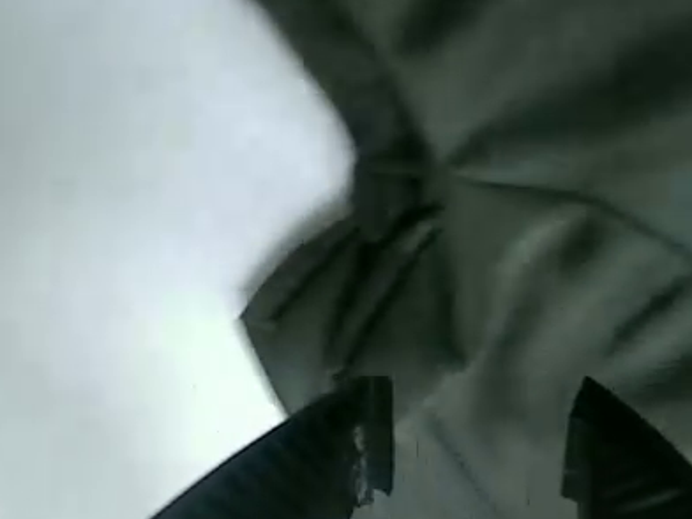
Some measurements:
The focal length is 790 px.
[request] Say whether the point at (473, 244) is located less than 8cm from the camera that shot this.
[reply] no
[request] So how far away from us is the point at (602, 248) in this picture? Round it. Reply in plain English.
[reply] Measured from the camera, the point at (602, 248) is 14cm away.
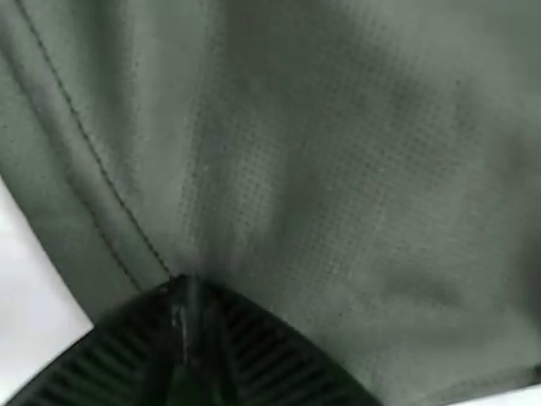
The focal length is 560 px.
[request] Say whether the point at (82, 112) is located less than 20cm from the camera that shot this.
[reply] yes
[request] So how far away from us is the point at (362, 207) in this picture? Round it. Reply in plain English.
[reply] Measured from the camera, the point at (362, 207) is 11cm away.
